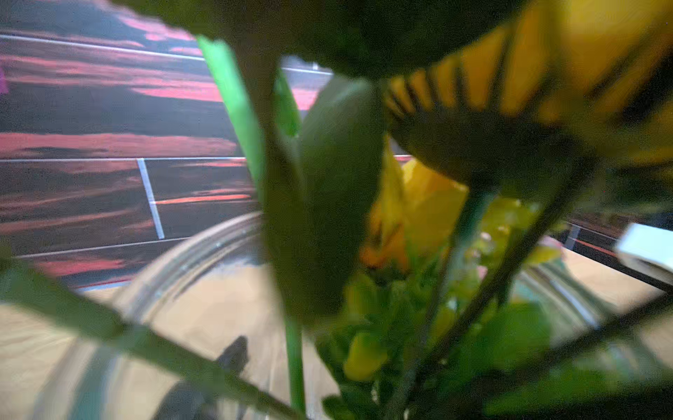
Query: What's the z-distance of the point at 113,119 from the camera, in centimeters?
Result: 26.8
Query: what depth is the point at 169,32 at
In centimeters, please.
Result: 26.1
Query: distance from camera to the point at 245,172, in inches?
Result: 13.4
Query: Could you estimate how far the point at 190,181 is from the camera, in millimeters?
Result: 317
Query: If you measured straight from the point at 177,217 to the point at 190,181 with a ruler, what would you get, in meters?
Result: 0.051
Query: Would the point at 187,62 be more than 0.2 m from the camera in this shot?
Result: Yes
